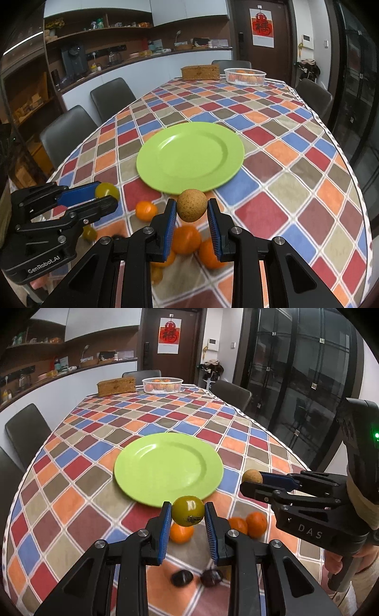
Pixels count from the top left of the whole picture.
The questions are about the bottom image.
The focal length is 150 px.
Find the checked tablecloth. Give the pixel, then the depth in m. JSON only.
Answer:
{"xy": [70, 473], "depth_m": 0.257}

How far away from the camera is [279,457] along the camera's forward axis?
1.274 ft

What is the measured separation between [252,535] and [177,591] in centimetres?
13.4

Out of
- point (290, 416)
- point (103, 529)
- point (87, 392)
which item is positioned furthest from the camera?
point (87, 392)

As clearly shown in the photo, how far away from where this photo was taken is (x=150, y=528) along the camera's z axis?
83 mm

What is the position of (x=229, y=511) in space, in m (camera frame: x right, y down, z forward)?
(0.072, 0.073, 0.236)

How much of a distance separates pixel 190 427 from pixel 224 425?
129 millimetres

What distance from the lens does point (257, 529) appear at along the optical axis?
0.184 metres

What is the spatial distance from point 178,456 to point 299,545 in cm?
31.9

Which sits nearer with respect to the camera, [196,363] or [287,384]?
[287,384]

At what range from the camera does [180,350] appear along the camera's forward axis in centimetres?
177.6

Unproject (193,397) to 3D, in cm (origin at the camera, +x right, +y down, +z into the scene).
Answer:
(3.0, -40.6, 75.2)

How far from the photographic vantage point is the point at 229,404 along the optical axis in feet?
2.331

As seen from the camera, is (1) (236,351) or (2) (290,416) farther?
(1) (236,351)

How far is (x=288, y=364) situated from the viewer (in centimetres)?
89.4

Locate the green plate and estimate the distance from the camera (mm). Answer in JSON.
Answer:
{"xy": [169, 468], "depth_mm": 295}

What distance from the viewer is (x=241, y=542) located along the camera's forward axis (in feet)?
0.213

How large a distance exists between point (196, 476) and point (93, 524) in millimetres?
211

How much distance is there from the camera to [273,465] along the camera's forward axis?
351 millimetres

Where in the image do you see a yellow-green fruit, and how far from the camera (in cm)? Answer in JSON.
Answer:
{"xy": [187, 510], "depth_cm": 10.9}
